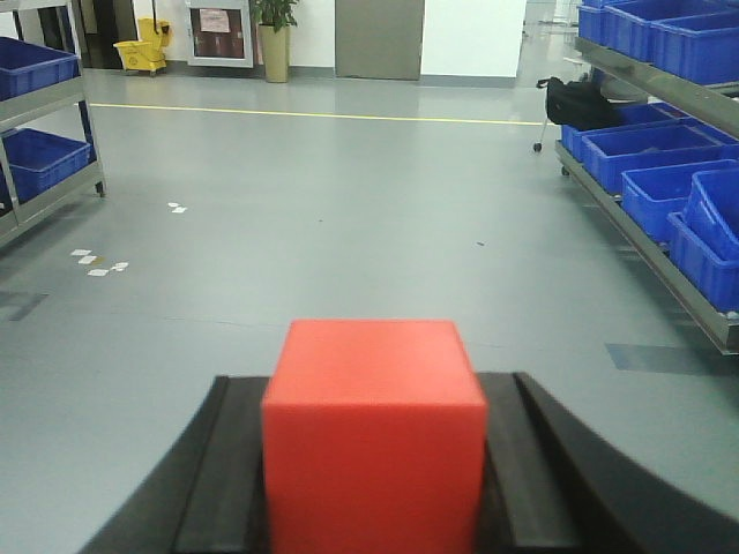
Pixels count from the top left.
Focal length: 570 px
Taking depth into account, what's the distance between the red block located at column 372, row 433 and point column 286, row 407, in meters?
Just about 0.013 m.

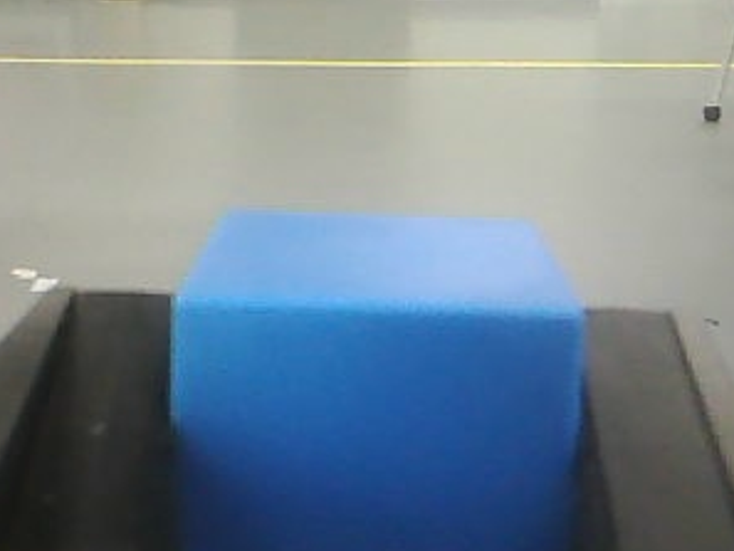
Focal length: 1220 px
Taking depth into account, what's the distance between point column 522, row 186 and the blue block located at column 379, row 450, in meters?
Just about 3.116 m.

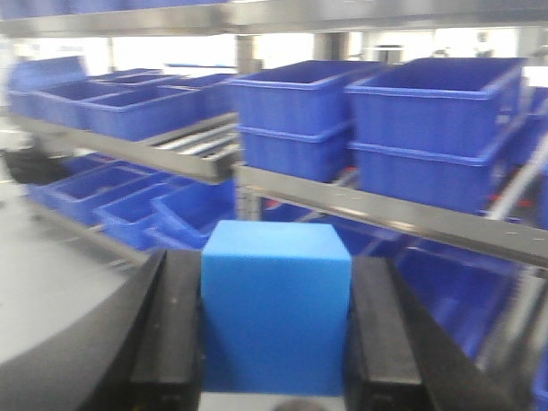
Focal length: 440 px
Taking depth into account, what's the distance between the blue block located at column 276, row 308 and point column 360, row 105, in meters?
Just about 1.085 m.

